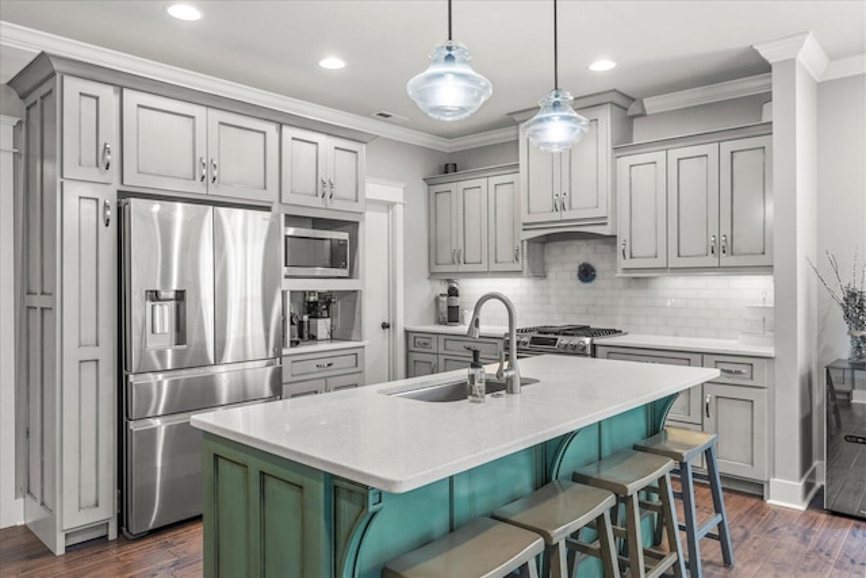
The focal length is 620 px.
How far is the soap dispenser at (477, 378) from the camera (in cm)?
232.0
